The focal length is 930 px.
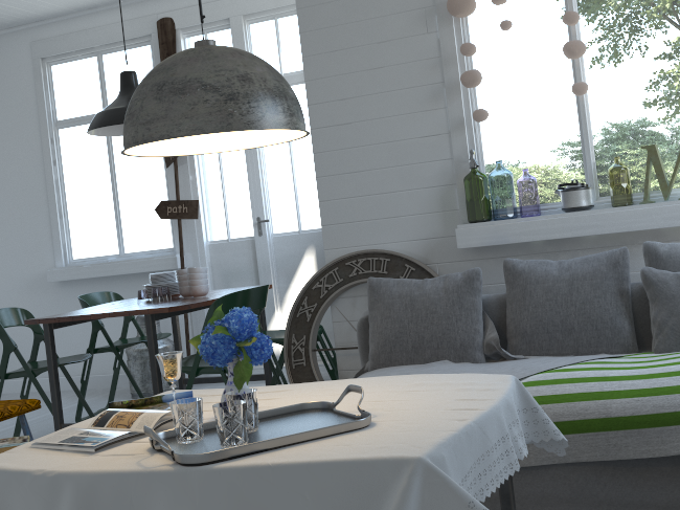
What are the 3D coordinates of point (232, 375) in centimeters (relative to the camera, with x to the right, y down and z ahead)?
(-33, 37, 289)

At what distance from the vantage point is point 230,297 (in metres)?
5.33

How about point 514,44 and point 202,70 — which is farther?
point 514,44

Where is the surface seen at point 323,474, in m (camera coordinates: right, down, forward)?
(-0.04, 0.54, 2.30)

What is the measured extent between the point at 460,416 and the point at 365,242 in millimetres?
2971

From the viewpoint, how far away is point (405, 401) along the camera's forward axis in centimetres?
293

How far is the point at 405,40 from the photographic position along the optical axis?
5402 millimetres

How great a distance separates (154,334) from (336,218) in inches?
52.1

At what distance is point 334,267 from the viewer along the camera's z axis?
18.3 feet

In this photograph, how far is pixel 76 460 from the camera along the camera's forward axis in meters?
2.63

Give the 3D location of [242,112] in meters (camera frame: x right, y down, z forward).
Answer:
(-0.28, -0.41, 2.68)

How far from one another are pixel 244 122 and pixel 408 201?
9.38 ft

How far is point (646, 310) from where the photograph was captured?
4571 mm

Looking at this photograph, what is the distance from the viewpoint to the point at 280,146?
8347mm

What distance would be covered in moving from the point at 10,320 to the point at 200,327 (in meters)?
2.25

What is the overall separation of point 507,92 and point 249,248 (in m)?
3.78

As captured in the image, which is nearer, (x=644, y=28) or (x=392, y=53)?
(x=644, y=28)

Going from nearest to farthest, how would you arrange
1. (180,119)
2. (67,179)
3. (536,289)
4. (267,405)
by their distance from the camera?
(180,119), (267,405), (536,289), (67,179)

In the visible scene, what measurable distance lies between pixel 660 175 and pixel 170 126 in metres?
3.10

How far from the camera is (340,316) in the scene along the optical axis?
566 cm

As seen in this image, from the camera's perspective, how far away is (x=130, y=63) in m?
8.84

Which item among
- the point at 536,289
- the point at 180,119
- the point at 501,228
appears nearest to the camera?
the point at 180,119

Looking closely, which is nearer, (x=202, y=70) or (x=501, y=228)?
(x=202, y=70)
